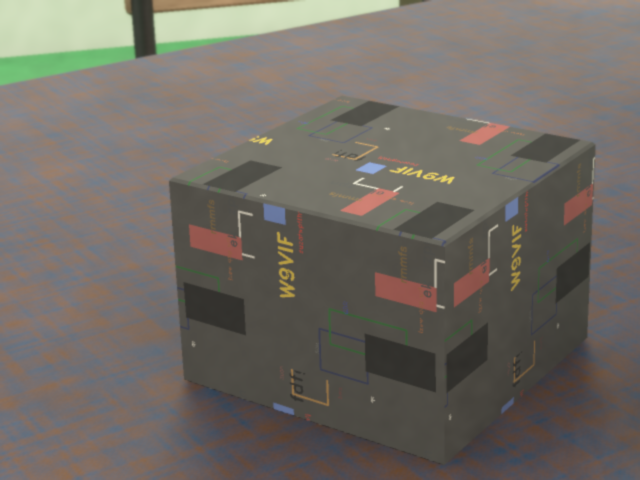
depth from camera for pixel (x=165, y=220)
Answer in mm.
About 535mm.
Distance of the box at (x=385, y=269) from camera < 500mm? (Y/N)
Y.
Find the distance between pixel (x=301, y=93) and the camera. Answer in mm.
About 663mm.
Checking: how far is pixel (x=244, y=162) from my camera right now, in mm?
About 410mm.
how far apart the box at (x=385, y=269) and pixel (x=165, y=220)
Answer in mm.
About 181mm.
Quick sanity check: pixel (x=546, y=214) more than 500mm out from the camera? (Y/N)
N.
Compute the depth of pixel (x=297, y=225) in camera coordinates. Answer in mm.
About 381mm.
